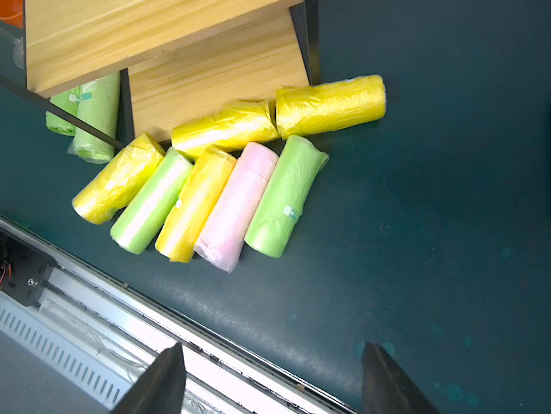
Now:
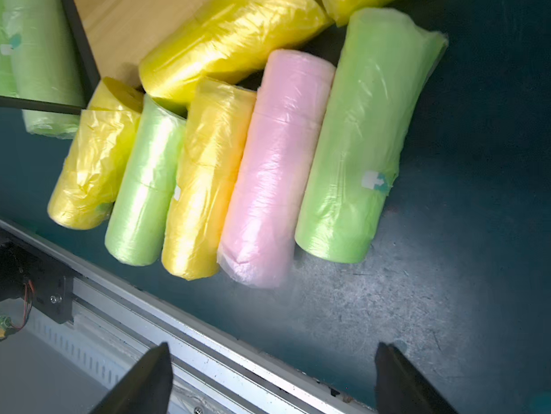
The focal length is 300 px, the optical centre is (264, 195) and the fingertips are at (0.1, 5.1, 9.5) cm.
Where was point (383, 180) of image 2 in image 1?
[294, 213]
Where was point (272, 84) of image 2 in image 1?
[247, 157]
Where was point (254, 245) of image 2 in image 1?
[220, 239]
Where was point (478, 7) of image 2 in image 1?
[342, 147]
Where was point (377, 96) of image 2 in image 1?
[295, 173]
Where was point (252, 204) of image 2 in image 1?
[224, 216]
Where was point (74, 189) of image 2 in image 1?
[102, 192]
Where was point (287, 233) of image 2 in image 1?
[241, 236]
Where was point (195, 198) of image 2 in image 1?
[190, 208]
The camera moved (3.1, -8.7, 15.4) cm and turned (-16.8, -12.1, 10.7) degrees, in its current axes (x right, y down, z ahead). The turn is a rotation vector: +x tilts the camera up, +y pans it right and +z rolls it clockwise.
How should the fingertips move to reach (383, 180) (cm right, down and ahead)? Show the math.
Match in image 1: (294, 213)
Lens distortion: small
Corrected for the turn = (294, 213) rotated by (16.8, 12.1, -10.7) degrees = (357, 110)
Parallax in y = 110 - 180 = -70 px
Pixels from centre = 110 - 195 = -85 px
Depth = (focal length * move down - pixels from centre * move ahead) / parallax = (300 * (-8.7) - (-85) * 15.4) / (-70) = (-2610 - (-1309)) / (-70) = -1301 / (-70) = 18.6 cm
Right of the camera = (x - centre x) * depth / focal length = (383 - 264) * 18.6 / 300 = 7.4 cm
Down from the camera = (y - centre y) * depth / focal length = (180 - 195) * 18.6 / 300 = -0.9 cm
Offset = (right, down, depth) - fingertips = (7.4, -0.9, 18.6) - (0.1, 5.1, 9.5) = (7.3, -6.0, 9.1) cm
Would closing now pinch that exact spot? no
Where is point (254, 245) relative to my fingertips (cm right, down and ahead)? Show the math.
Match in image 1: (220, 239)
Lens distortion: small
Corrected for the turn = (220, 239) rotated by (16.8, 12.1, -10.7) degrees = (284, 152)
Parallax in y = 152 - 245 = -93 px
Pixels from centre = 152 - 195 = -43 px
Depth = (focal length * move down - pixels from centre * move ahead) / parallax = (300 * (-8.7) - (-43) * 15.4) / (-93) = (-2610 - (-662.2)) / (-93) = -1947.8 / (-93) = 20.9 cm
Right of the camera ≈ -0.7 cm
Down from the camera ≈ 3.2 cm
Offset = (right, down, depth) - fingertips = (-0.7, 3.2, 20.9) - (0.1, 5.1, 9.5) = (-0.8, -1.9, 11.4) cm
Would closing now pinch that exact spot? no
